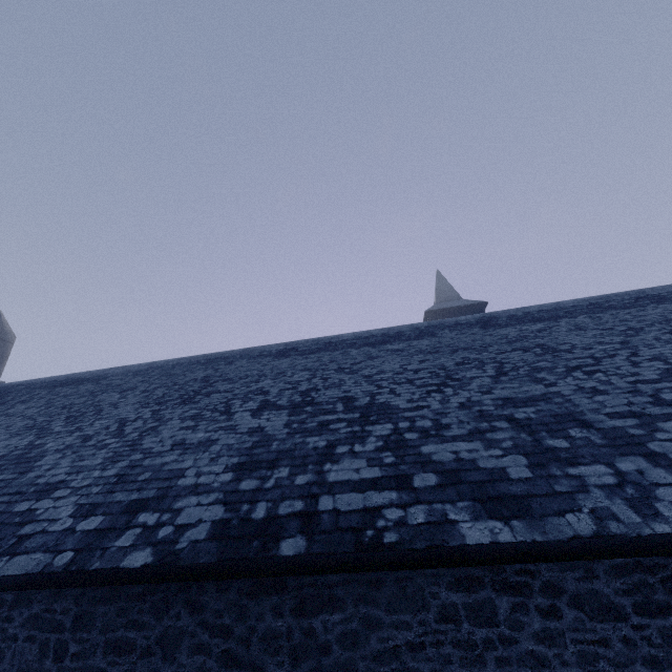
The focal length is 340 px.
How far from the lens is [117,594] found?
4211 mm

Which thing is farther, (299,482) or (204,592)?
(299,482)

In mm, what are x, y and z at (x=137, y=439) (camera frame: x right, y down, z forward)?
(-4363, 2268, 7367)

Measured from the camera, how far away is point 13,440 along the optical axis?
8.52m

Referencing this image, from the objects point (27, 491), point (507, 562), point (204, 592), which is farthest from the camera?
point (27, 491)

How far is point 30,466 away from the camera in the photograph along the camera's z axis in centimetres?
707

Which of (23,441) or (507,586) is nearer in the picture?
(507,586)

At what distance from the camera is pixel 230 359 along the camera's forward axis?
12.5 meters

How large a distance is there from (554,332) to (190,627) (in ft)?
33.8

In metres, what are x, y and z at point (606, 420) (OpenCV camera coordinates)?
(4.24, 1.33, 5.27)

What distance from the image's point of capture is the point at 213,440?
6734 mm

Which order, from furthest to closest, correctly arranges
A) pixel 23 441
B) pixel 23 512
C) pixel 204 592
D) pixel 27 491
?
pixel 23 441 → pixel 27 491 → pixel 23 512 → pixel 204 592

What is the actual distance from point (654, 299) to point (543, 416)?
8.50 metres

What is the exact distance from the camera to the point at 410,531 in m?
3.93

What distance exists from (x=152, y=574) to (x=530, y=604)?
426 cm

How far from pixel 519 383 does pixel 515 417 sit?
56.7 inches

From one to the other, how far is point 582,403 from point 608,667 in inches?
147

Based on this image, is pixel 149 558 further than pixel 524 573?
Yes

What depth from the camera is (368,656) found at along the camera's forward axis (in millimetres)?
3512

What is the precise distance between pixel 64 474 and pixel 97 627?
3531mm

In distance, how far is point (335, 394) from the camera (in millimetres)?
7973

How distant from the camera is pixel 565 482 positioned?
4219 millimetres

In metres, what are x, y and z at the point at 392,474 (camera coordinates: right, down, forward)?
(0.82, 2.02, 4.91)
